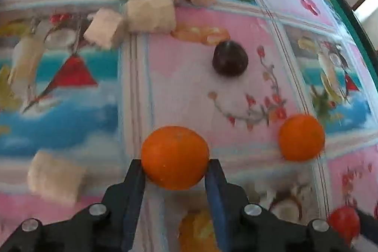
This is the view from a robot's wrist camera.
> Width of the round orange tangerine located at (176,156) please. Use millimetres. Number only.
34
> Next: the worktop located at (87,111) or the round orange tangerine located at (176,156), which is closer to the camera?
round orange tangerine
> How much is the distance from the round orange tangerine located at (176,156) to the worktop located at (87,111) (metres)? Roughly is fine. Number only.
0.07
